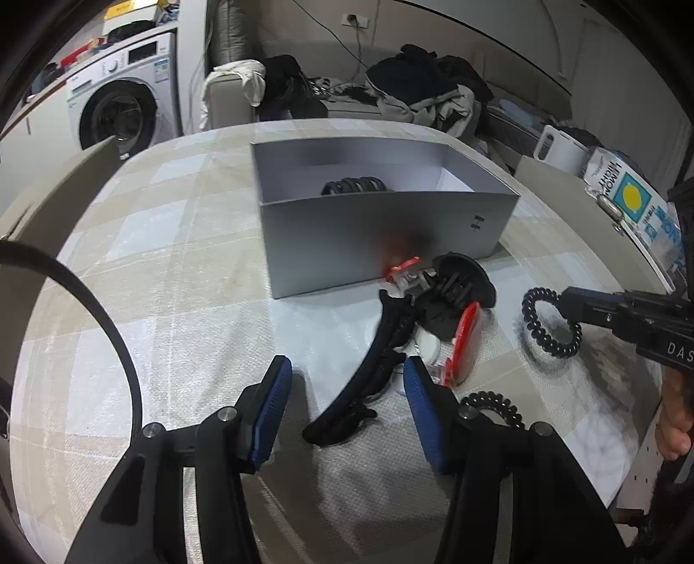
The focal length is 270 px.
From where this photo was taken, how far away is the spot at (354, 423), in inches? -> Roughly 4.2 inches
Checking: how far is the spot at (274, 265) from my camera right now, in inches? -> Roughly 5.3 inches
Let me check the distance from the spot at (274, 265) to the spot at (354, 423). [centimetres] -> Roughly 8.7 centimetres
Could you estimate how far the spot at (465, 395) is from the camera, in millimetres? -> Roughly 127 millimetres
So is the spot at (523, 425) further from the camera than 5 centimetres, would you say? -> Yes
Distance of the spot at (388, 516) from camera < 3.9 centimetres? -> No
